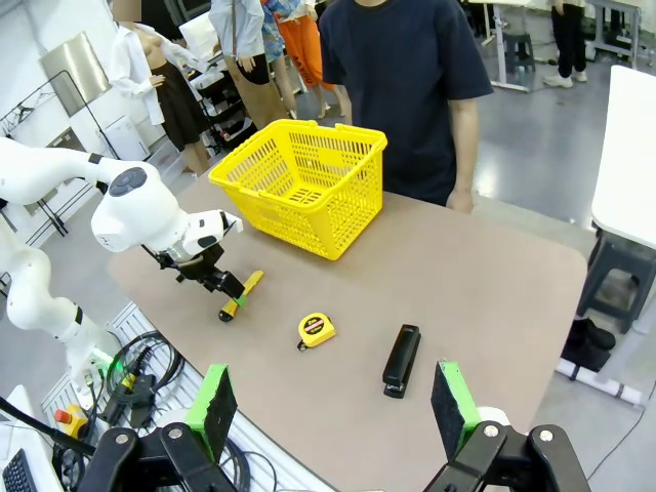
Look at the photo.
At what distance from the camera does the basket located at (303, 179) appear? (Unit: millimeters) 991 mm.
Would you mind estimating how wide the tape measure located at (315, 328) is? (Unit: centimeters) 6.0 cm.
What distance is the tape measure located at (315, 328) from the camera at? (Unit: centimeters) 66.9 cm.
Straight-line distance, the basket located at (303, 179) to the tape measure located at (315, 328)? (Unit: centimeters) 46.8 cm.
